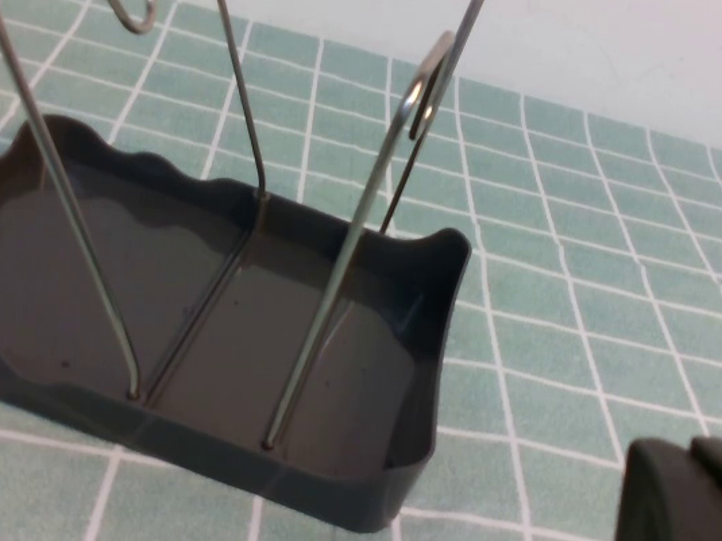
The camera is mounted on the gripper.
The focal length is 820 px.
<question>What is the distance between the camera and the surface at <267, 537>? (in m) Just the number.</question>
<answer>0.289</answer>
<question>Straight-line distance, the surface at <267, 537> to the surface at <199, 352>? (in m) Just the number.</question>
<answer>0.089</answer>
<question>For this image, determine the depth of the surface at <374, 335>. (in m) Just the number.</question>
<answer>0.383</answer>
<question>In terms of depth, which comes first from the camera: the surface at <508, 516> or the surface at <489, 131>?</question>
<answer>surface at <508, 516></answer>
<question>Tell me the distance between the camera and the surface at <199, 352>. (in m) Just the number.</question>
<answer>0.344</answer>
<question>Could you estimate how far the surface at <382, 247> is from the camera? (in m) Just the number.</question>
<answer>0.408</answer>
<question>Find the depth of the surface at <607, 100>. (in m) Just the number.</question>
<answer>0.627</answer>
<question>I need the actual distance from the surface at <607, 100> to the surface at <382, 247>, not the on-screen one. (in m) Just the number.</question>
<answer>0.305</answer>
